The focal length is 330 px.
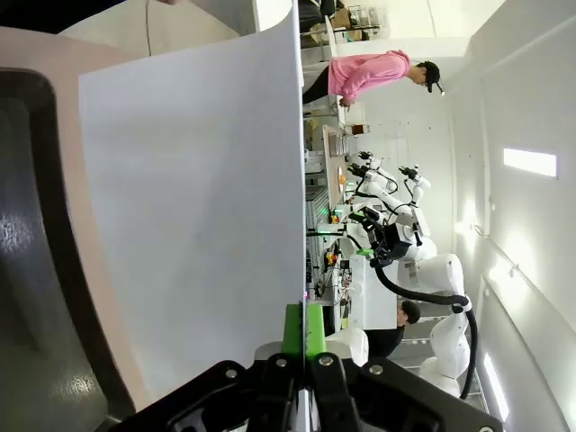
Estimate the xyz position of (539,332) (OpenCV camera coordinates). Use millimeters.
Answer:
(2190, 979, 2068)

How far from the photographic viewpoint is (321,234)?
2.340 m

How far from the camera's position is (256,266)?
168 millimetres

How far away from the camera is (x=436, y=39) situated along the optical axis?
10.931ft

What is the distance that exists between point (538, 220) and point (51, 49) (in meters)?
3.116

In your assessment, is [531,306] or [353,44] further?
[353,44]

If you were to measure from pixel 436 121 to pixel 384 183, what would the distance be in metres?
3.299

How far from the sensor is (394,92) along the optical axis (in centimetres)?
497.3

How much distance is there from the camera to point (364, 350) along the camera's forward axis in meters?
0.922

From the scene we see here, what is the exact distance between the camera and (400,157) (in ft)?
16.749

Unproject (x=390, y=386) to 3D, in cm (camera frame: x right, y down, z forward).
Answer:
(3.1, 4.9, 8.4)

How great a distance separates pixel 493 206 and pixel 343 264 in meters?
2.116

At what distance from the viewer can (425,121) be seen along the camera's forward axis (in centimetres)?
490.3

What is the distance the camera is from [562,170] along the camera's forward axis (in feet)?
5.791

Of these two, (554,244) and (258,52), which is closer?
(258,52)

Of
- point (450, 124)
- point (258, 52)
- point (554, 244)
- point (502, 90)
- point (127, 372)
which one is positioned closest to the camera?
point (258, 52)

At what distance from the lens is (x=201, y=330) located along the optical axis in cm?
19.1

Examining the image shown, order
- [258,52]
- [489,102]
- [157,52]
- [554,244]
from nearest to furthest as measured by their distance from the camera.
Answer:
[258,52]
[157,52]
[554,244]
[489,102]

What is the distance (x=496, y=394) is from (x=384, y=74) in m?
3.464

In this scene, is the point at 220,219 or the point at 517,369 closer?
the point at 220,219

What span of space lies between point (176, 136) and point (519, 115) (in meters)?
3.249

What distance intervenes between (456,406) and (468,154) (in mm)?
4832

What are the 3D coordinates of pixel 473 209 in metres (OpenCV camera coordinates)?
(2.629, -0.137, 4.027)
